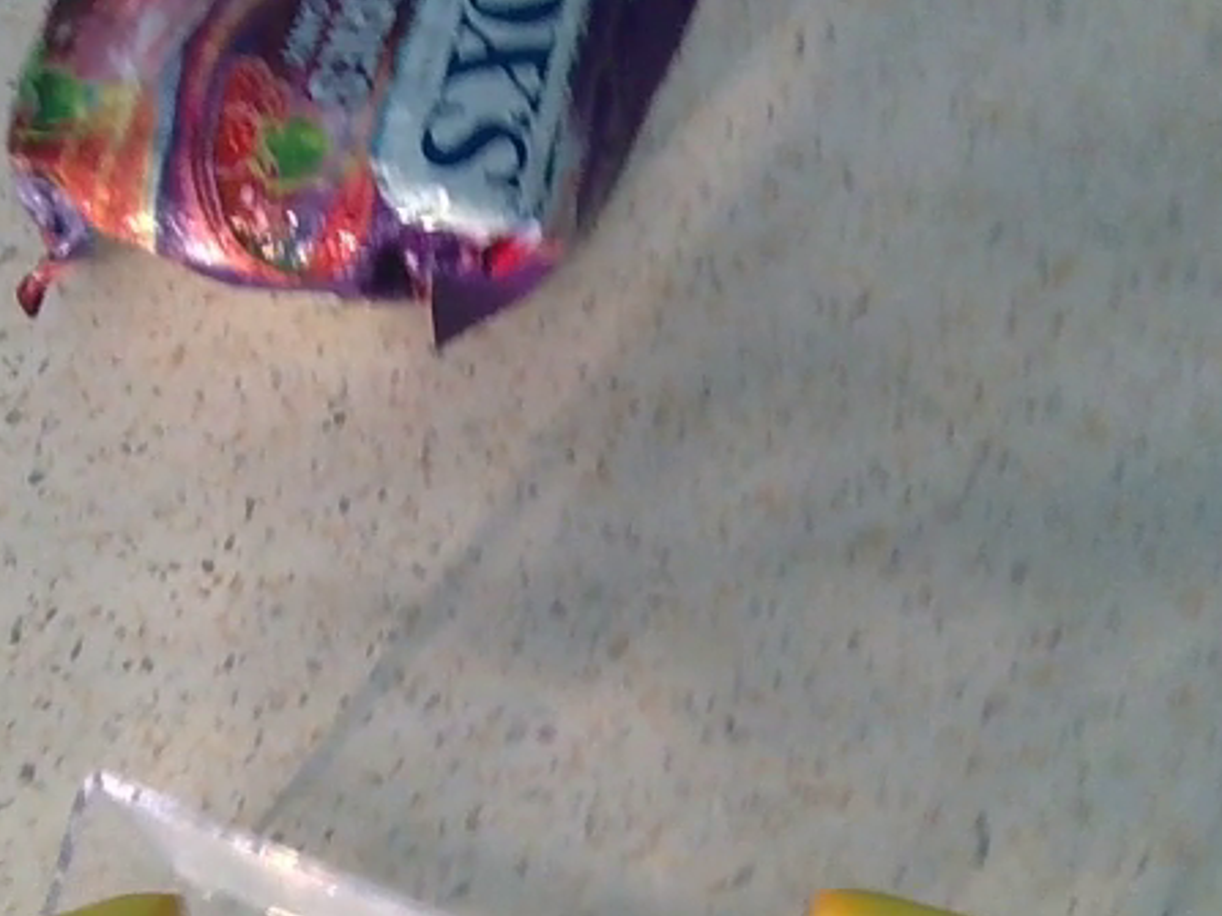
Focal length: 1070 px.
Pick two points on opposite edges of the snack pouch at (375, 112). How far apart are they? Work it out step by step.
True size ≈ 13.1 cm
Edges: (15, 112), (643, 112)
Size in pixels = 643 - 15 = 628 px
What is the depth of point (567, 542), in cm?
21.8
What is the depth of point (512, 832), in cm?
20.7
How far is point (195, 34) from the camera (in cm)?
20.7
